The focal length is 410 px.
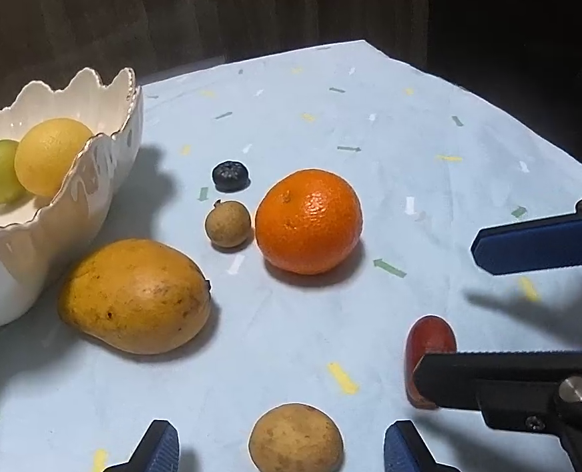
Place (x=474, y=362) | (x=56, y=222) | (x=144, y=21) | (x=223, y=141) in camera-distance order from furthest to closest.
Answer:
(x=144, y=21) > (x=223, y=141) > (x=56, y=222) > (x=474, y=362)

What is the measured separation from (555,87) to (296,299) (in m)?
0.61

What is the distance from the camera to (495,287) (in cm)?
16.6

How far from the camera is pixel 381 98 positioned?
32.9 centimetres

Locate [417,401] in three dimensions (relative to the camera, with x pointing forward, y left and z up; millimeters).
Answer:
(124, -43, -54)

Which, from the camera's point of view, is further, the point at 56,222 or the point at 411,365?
the point at 56,222

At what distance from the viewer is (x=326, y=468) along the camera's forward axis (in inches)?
4.04

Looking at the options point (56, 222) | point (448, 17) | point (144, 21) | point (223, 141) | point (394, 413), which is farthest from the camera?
point (448, 17)

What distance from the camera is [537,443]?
110 millimetres

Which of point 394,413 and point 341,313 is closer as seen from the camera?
point 394,413

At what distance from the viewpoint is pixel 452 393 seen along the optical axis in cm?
9.8

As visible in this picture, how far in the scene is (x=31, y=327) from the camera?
0.17 m

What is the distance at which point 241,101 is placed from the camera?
349 millimetres

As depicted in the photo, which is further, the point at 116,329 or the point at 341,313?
the point at 341,313

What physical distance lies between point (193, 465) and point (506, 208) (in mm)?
201

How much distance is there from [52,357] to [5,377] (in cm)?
2.8

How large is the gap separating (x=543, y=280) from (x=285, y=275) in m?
0.12

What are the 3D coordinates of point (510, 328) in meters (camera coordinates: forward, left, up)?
(0.149, -0.091, -0.034)

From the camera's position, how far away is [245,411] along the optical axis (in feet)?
0.44

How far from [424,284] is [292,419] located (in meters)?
0.09

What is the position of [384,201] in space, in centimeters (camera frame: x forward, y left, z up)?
(21.9, -5.0, 2.0)

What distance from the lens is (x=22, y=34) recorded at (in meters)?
0.50

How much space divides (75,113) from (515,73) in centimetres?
64.6
